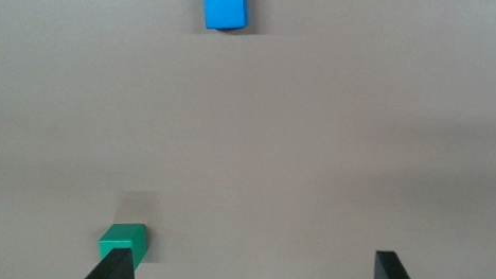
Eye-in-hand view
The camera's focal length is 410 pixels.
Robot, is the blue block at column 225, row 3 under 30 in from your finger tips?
yep

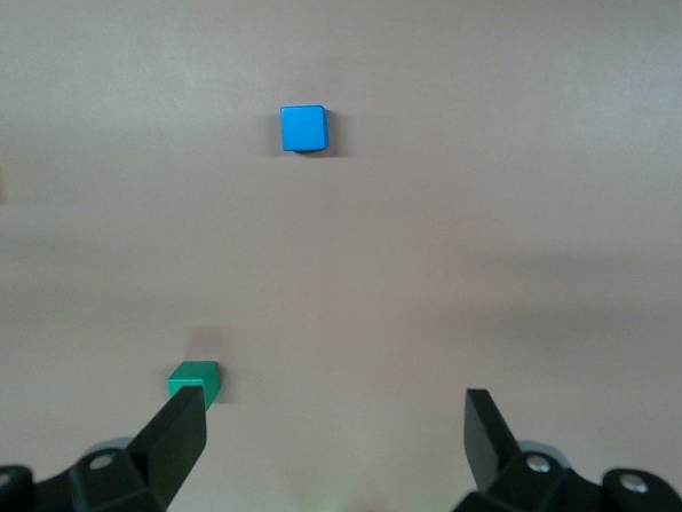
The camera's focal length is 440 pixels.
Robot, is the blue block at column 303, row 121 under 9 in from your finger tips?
nope

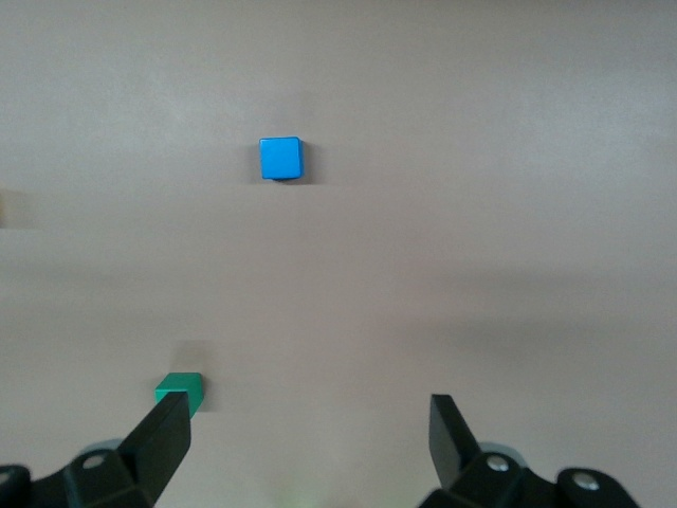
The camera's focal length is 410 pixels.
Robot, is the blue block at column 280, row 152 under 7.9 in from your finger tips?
nope

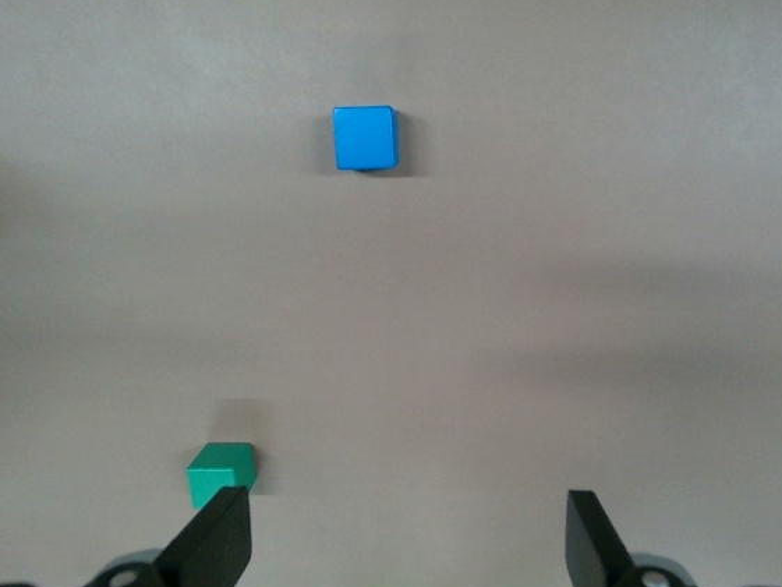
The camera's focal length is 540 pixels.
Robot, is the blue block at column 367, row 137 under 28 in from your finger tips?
yep

